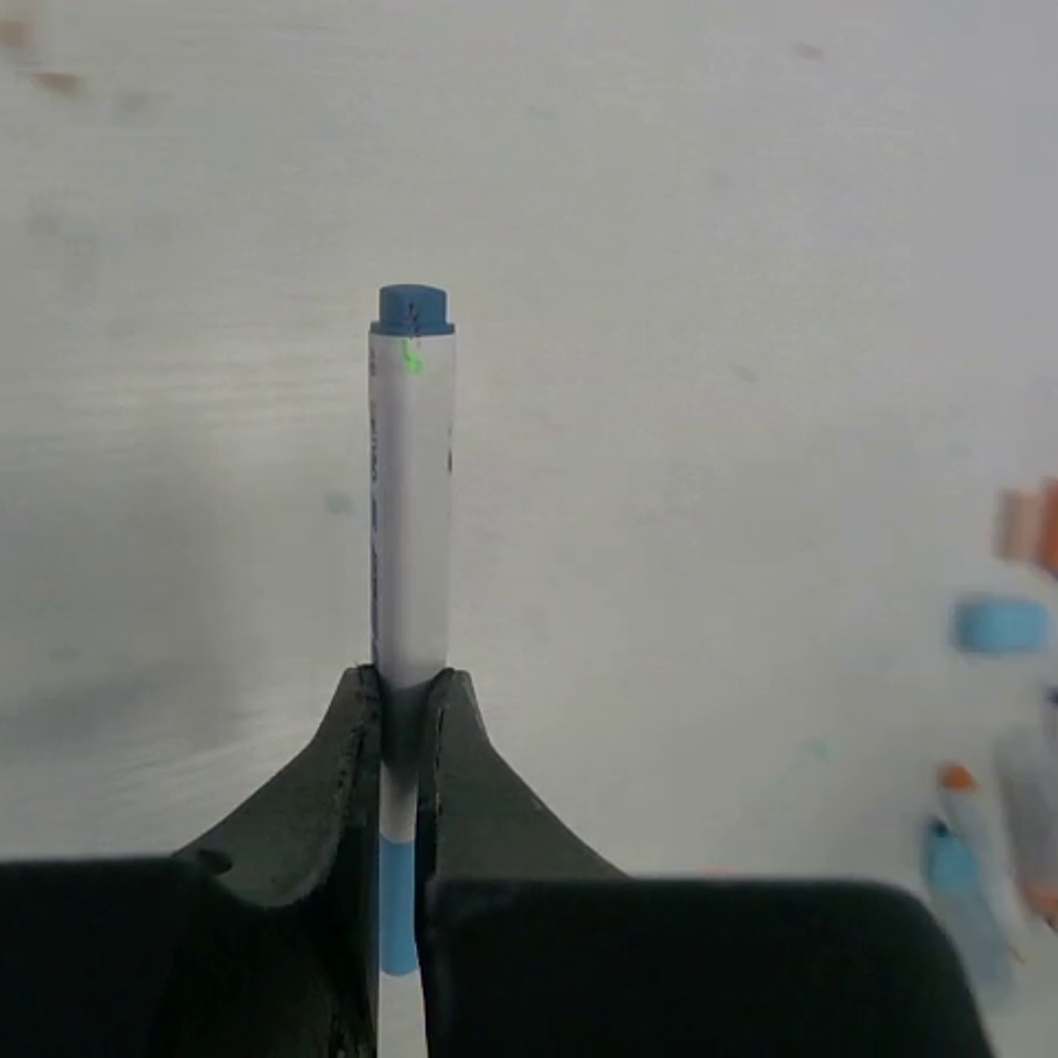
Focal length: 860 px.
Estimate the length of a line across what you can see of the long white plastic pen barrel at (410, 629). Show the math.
Actual size ≈ 1.1 cm
Edges: (373, 629), (448, 629)
Apparent size = 448 − 373 = 75 px
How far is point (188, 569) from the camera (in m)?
0.210
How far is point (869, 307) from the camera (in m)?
0.317
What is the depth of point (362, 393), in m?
0.228
